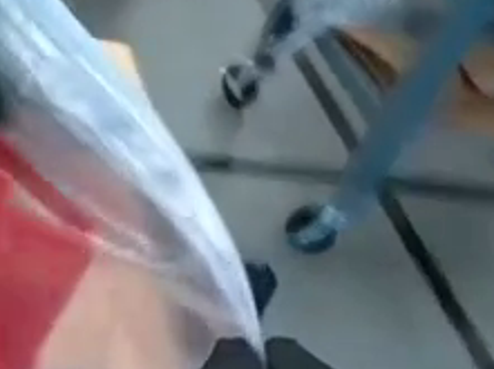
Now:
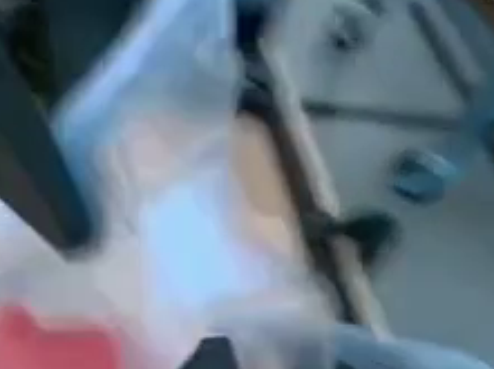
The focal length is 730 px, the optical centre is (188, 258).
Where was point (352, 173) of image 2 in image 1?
[247, 225]
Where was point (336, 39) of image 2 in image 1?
[229, 94]
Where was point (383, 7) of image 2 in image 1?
[272, 63]
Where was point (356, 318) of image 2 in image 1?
out of view
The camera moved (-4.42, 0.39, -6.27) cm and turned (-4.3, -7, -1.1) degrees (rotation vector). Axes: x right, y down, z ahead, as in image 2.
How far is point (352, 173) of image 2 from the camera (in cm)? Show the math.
In image 1: (247, 225)
Lens distortion: small
With the camera's turn undone = (247, 225) rotated by (4.3, 7, 1.1) degrees = (340, 171)
Disparity in x = 340 − 352 = -12 px
Pixels from centre = 340 − 188 = 152 px
Depth = (focal length × move right − pixels from centre × move ahead) / disparity = (730 × (-4.42) − 152 × (-6.27)) / (-12) = (-3226.6 − (-953.04)) / (-12) = -2273.56 / (-12) = 189.5 cm
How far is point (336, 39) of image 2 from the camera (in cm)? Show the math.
In image 1: (229, 94)
Lens distortion: small
With the camera's turn undone = (229, 94) rotated by (4.3, 7, 1.1) degrees = (325, 34)
Disparity in x = 325 − 336 = -11 px
Pixels from centre = 325 − 188 = 137 px
Depth = (focal length × move right − pixels from centre × move ahead) / disparity = (730 × (-4.42) − 137 × (-6.27)) / (-11) = (-3226.6 − (-858.99)) / (-11) = -2367.61 / (-11) = 215.2 cm
